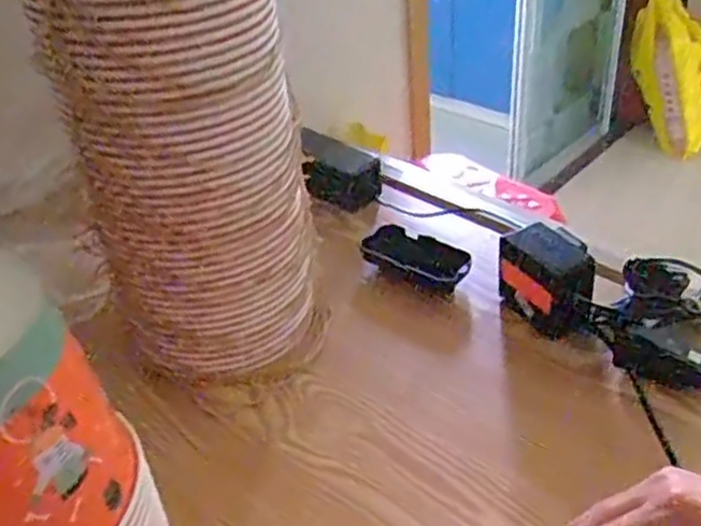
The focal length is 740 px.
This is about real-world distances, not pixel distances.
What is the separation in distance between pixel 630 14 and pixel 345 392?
2.084 m

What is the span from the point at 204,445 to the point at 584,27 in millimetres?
1996

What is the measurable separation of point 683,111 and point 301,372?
7.288ft

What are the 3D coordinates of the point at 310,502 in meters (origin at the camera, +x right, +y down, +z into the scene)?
(-0.028, 0.168, 0.527)

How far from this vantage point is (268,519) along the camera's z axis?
520 mm

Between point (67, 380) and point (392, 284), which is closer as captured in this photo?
point (67, 380)

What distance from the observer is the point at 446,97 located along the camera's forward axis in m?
2.833

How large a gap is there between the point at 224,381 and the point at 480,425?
0.214 metres

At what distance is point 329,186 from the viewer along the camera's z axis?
81.4cm

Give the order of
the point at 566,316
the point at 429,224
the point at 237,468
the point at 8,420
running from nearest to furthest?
1. the point at 8,420
2. the point at 237,468
3. the point at 566,316
4. the point at 429,224

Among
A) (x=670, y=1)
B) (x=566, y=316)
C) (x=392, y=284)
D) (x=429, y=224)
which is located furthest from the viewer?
(x=670, y=1)

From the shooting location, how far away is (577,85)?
2.293 meters

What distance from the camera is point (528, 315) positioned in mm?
648

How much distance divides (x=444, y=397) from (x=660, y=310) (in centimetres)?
20.0

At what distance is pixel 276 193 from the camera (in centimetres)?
57.9

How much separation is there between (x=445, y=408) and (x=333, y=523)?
0.440ft

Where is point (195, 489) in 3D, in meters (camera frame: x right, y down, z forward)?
(-0.109, 0.161, 0.541)

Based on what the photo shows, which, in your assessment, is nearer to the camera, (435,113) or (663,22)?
(663,22)

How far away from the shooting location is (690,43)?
2.269m

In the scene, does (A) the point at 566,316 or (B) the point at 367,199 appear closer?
(A) the point at 566,316

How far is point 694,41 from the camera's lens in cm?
226.1

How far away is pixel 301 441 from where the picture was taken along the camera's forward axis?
57.3cm

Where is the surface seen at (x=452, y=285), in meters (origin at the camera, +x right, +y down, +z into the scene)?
(0.096, 0.021, 0.695)
